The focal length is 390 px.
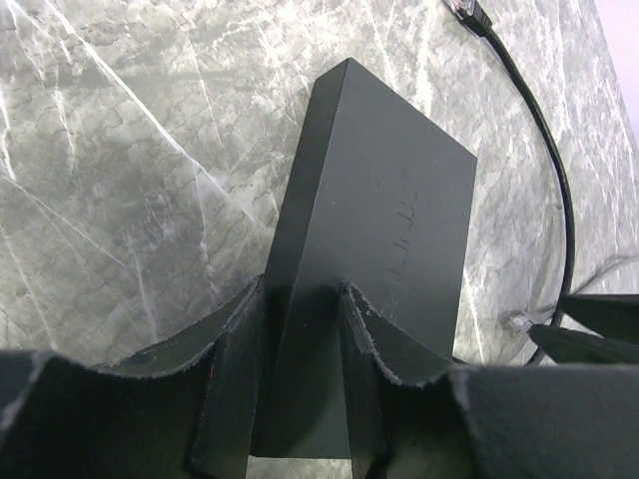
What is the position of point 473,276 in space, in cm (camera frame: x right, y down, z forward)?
(10.0, 2.2, 25.1)

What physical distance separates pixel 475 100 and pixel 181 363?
0.268 m

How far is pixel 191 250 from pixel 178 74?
0.067 metres

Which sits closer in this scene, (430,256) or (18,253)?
(18,253)

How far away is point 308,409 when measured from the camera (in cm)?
14.5

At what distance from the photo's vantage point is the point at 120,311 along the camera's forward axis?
0.129 metres

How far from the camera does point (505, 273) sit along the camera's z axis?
27.5 centimetres

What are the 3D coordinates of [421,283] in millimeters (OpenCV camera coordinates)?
(49, 20, 184)

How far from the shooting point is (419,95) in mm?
233

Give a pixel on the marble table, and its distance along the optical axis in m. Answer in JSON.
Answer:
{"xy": [120, 150], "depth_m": 0.132}

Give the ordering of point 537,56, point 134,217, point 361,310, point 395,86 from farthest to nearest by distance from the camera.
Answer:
point 537,56, point 395,86, point 134,217, point 361,310

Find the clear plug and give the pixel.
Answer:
[519, 321]

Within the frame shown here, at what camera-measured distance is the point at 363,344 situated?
0.283ft

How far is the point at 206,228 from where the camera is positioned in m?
0.148

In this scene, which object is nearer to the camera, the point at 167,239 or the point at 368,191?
the point at 167,239

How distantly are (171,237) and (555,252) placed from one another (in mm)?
314

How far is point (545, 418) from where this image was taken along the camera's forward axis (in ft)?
0.101

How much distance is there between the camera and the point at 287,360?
0.141 m

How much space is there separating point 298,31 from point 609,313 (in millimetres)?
237

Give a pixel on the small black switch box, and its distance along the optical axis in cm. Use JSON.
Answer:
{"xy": [383, 189], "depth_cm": 17.4}
